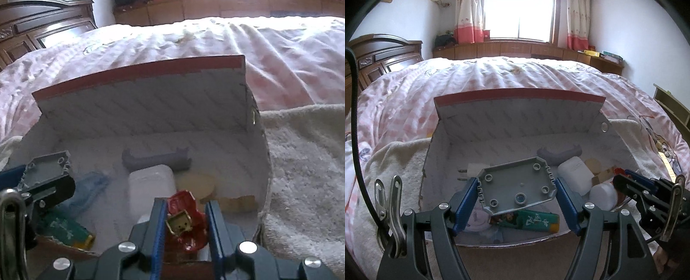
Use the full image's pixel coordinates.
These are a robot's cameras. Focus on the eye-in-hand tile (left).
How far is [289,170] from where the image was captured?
17.9 centimetres

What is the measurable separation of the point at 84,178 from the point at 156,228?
0.494 ft

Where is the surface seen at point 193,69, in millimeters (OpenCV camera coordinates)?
(19, -66, 195)

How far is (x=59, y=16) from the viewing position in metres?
1.305

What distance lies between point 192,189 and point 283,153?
100 mm

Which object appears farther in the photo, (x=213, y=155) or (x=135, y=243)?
(x=213, y=155)

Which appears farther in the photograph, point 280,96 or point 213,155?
point 280,96

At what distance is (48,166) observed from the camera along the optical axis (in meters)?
0.174

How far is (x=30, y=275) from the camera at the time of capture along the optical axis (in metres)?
0.149

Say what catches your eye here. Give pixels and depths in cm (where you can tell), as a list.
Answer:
- white towel (333, 174): 16.0 cm
- box (262, 157)

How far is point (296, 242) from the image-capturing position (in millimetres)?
128

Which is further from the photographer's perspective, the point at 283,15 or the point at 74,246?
the point at 283,15

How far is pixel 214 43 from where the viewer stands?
0.408 meters

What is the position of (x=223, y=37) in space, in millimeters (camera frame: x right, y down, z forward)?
(106, -222, 420)

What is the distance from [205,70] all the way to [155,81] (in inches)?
2.04

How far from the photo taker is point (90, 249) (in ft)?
0.530

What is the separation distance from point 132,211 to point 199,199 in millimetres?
54

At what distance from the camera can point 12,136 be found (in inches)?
15.02
